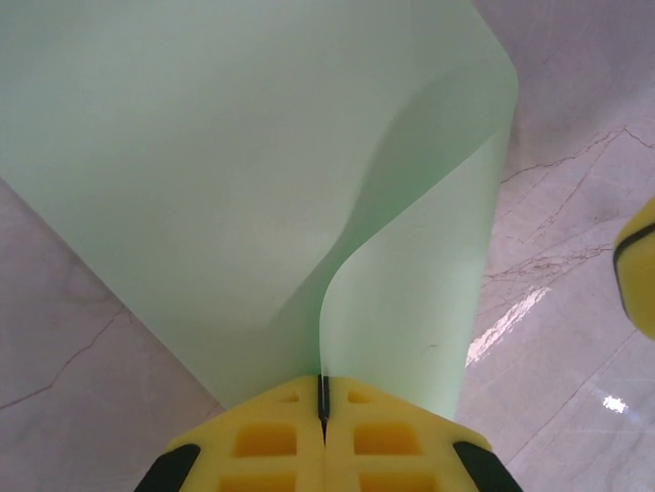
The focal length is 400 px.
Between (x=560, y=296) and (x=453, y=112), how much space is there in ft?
0.228

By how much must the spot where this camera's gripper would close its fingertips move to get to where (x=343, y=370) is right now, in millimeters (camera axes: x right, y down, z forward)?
(4, -5, 5)

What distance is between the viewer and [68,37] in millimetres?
66

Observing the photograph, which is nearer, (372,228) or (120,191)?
(120,191)

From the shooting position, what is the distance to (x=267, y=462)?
0.058 meters

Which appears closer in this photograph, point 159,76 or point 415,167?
point 159,76

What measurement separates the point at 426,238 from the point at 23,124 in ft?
0.279

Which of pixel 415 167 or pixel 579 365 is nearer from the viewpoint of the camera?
pixel 415 167

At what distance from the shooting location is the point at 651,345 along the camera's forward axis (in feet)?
0.486

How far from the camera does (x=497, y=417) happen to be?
4.85 inches

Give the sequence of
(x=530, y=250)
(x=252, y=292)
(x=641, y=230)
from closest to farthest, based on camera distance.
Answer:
(x=641, y=230) → (x=252, y=292) → (x=530, y=250)

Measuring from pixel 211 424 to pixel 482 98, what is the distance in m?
0.095

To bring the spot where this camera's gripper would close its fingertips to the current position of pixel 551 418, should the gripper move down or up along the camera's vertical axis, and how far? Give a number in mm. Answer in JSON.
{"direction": "down", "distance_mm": 22}

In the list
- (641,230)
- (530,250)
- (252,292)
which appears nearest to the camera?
(641,230)

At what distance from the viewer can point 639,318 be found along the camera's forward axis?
0.064 metres

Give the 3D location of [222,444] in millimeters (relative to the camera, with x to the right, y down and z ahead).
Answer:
(-16, 31, 63)

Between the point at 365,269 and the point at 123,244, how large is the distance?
0.172 ft

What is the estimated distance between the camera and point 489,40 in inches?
3.83

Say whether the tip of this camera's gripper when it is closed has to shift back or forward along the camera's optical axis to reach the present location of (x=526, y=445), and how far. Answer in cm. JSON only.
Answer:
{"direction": "forward", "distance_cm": 3.8}

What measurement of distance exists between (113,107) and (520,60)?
0.096 meters

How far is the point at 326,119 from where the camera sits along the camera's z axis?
0.085 meters

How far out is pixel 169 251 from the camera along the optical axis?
79mm

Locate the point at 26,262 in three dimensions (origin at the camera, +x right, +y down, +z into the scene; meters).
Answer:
(-0.052, 0.003, 0.070)

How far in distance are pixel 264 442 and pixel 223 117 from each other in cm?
6.1

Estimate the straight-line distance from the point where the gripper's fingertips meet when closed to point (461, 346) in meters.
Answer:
0.043

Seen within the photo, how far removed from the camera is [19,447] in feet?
0.245

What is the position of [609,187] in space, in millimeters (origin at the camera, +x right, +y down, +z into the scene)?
(89, -19, 123)
